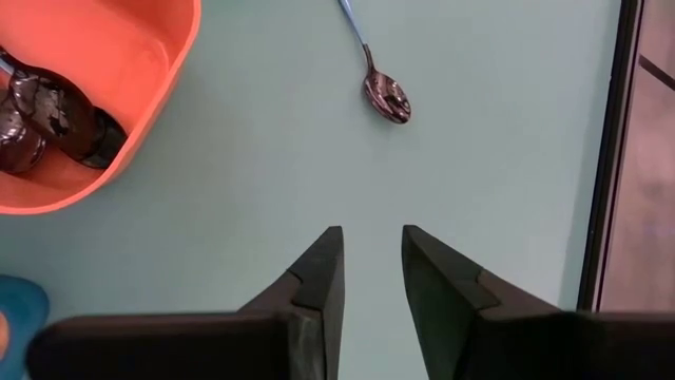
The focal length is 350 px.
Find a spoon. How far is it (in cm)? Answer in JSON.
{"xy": [71, 122], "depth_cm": 19.1}
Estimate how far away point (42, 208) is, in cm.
14.0
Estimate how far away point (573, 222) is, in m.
0.377
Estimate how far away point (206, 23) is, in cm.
25.0
